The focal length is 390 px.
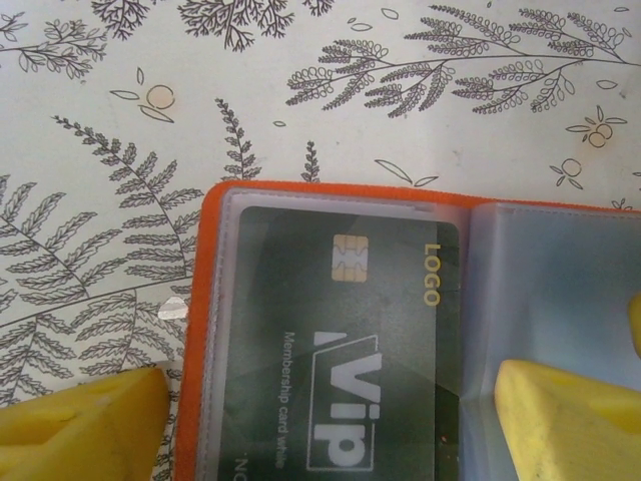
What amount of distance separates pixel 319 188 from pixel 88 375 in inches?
2.95

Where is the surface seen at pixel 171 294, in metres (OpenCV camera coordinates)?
(-0.039, 0.014, 0.100)

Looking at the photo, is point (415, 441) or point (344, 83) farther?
point (344, 83)

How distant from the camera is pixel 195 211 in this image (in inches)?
4.09

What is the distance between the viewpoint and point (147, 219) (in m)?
0.102

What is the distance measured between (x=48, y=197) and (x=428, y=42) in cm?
11.6

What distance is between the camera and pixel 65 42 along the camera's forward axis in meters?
0.108

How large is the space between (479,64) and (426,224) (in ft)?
0.191

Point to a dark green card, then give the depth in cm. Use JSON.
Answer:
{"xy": [351, 341], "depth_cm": 9.0}

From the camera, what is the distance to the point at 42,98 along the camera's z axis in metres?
0.105

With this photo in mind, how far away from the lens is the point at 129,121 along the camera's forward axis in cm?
10.6

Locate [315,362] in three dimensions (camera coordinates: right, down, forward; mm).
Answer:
(-2, 28, 89)

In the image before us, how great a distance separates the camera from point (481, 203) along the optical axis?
10.5 cm

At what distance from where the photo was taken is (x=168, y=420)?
0.096 metres

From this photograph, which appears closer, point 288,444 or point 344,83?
point 288,444

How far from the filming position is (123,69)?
108mm

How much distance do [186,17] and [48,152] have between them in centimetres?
5.4
